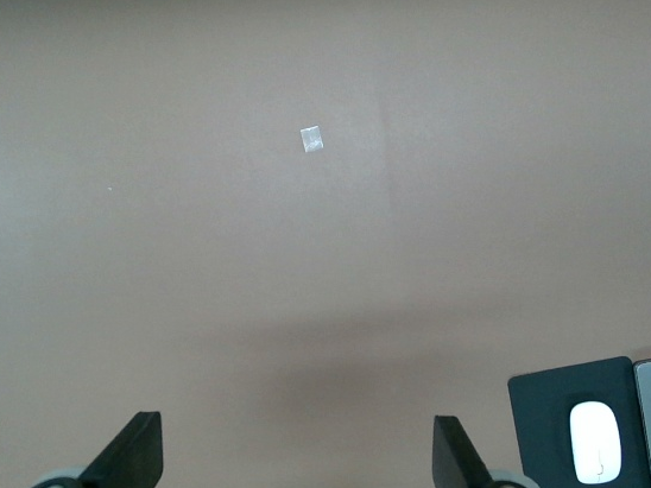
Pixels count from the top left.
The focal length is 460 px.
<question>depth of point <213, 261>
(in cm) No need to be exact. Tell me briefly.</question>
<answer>About 62 cm from the camera.</answer>
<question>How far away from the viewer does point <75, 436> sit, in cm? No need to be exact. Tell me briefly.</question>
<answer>Maybe 65 cm.</answer>
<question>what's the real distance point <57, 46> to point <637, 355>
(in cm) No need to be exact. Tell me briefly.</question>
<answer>About 86 cm.</answer>
